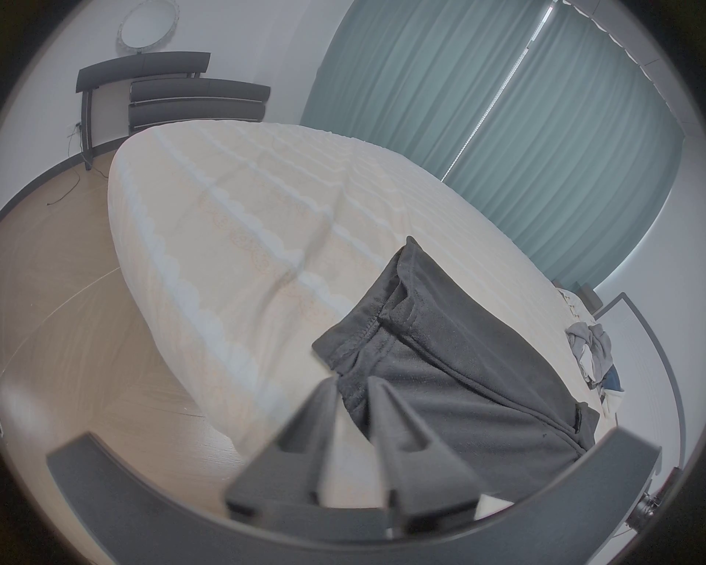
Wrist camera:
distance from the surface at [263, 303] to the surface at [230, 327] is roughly 0.025m
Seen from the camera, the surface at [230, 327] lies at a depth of 0.097m.
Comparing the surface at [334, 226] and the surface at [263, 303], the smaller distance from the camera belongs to the surface at [263, 303].
